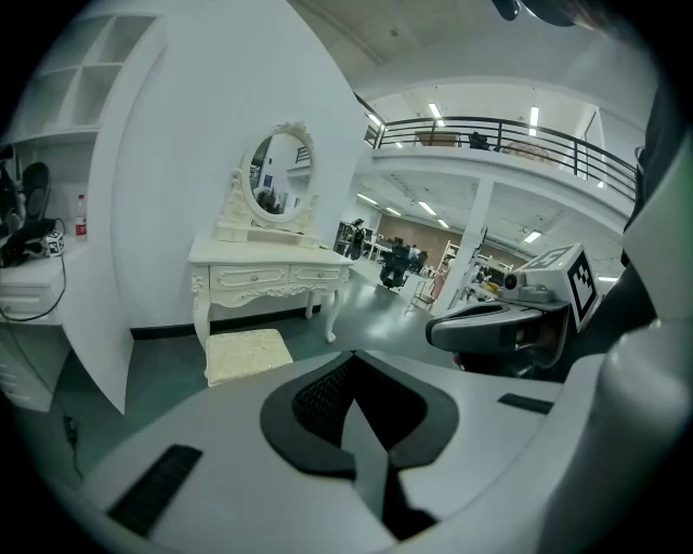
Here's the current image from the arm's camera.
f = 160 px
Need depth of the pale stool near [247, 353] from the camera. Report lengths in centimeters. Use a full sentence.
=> The depth of the pale stool near [247, 353] is 59.1 cm.
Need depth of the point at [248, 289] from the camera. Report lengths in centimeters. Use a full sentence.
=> The depth of the point at [248, 289] is 72.1 cm.
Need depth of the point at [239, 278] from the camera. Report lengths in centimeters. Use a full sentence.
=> The depth of the point at [239, 278] is 67.0 cm.
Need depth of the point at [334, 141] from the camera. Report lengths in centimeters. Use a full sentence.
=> The depth of the point at [334, 141] is 104.8 cm.
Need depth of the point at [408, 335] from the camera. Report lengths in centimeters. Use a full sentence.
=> The depth of the point at [408, 335] is 191.9 cm.
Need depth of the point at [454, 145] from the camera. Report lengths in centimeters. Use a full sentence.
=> The depth of the point at [454, 145] is 205.8 cm.
